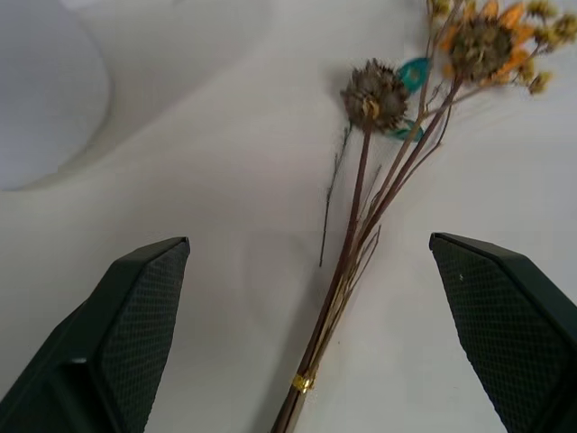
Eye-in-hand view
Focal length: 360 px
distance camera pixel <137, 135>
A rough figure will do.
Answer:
Roughly 16 centimetres from the viewpoint.
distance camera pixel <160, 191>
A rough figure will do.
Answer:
Roughly 15 centimetres from the viewpoint.
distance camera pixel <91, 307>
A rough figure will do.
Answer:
Roughly 6 centimetres from the viewpoint.
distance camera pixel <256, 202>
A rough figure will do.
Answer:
Roughly 15 centimetres from the viewpoint.
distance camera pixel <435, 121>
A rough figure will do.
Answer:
Roughly 17 centimetres from the viewpoint.
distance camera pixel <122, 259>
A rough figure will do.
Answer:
Roughly 8 centimetres from the viewpoint.
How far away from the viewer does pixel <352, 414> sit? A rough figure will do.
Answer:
Close to 12 centimetres.
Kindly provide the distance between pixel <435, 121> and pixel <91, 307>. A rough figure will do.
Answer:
Around 16 centimetres, point to point.
